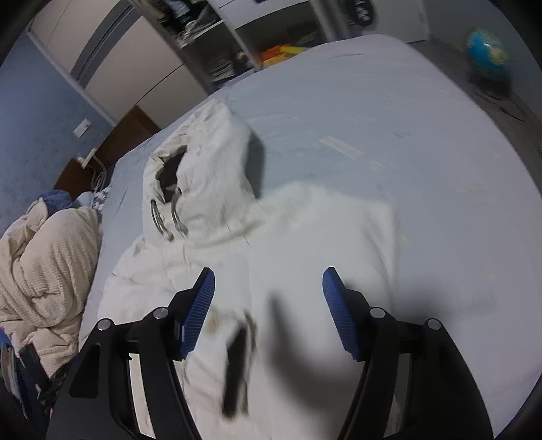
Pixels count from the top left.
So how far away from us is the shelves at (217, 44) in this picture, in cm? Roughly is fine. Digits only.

114

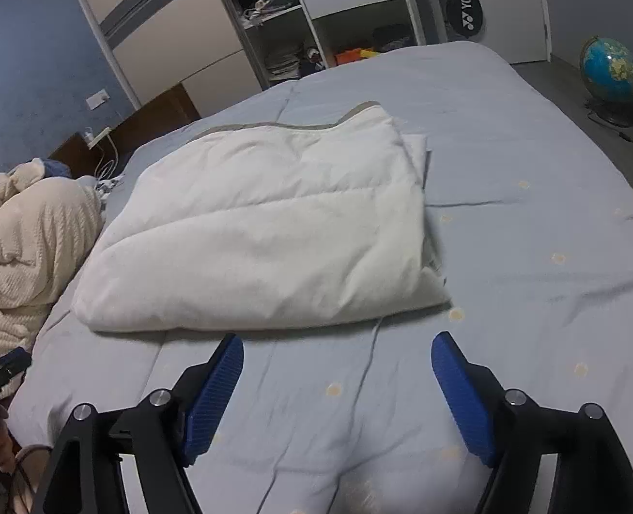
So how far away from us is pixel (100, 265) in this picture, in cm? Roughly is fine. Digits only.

35

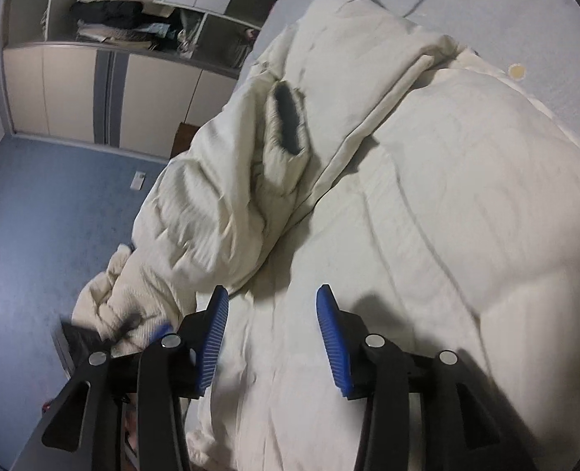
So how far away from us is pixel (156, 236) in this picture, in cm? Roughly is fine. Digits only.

22

